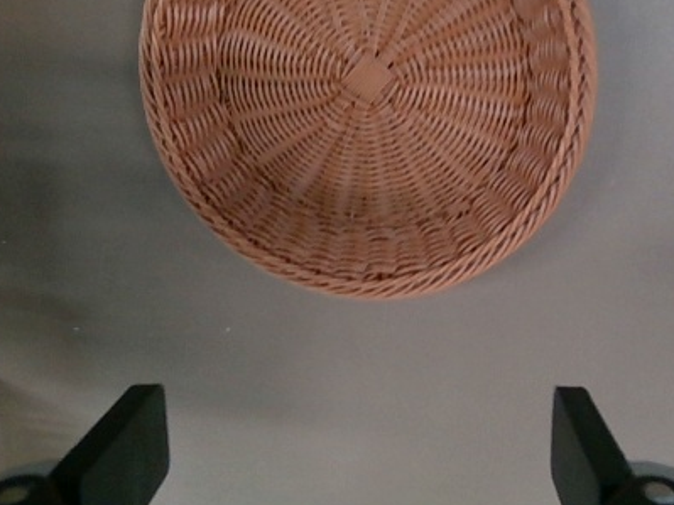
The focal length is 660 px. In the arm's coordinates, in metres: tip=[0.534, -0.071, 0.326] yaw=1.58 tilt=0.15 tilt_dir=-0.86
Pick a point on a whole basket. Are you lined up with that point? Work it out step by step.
Whole basket: pixel (367, 68)
Where the gripper would land: (444, 144)
Offset right in the picture ≈ -0.053 m
Offset up in the picture ≈ 0.053 m
Picture right, in the arm's axes = (cos(yaw), sin(yaw)) = (cos(1.58), sin(1.58)) = (-0.009, 1.000)
Picture up, in the arm's axes = (-sin(yaw), cos(yaw)) = (-1.000, -0.009)
Move = offset right * picture right + offset up * picture up = -0.053 * (-0.009, 1.000) + 0.053 * (-1.000, -0.009) = (-0.053, -0.053) m
Goal = tip + move = (0.534, -0.071) + (-0.053, -0.053) = (0.481, -0.124) m
Length of the move = sqrt((-0.053)^2 + (-0.053)^2) = 0.075 m
Lined up (within 0.02 m)? 0.075 >= 0.02, so no
